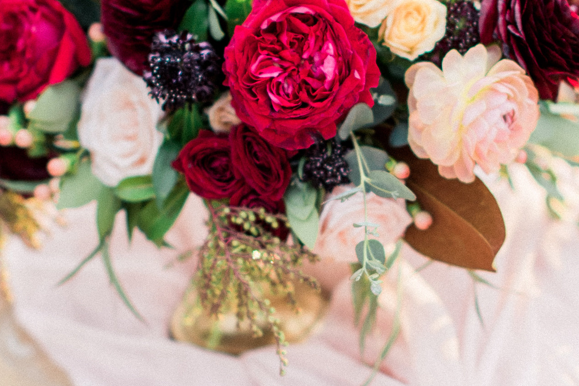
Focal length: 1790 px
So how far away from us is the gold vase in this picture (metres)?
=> ~1.061 metres
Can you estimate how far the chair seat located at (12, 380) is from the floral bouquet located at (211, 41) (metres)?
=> ~0.269 metres
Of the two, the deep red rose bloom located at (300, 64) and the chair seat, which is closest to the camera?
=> The deep red rose bloom
